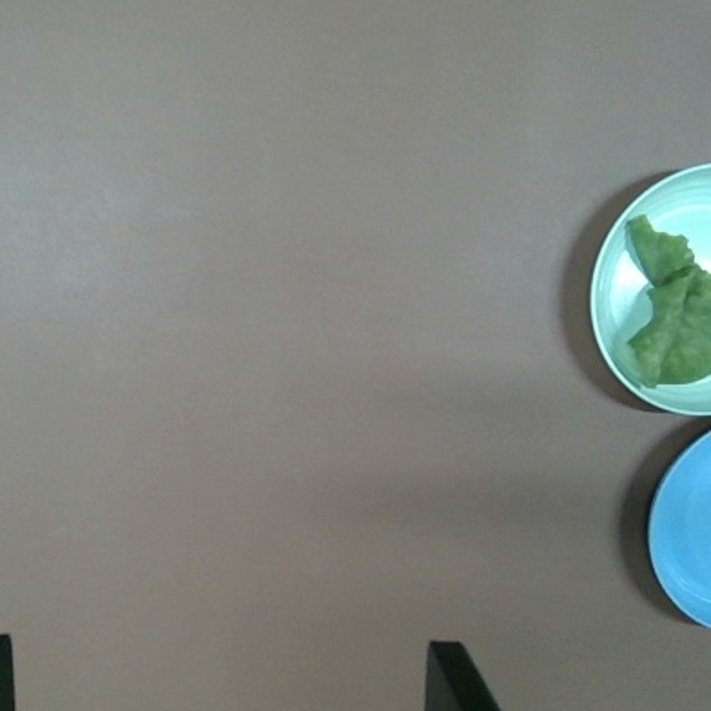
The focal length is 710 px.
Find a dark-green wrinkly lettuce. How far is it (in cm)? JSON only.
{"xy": [677, 347], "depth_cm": 56.2}
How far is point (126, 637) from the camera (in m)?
0.62
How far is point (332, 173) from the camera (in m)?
0.56
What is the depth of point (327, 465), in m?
0.59
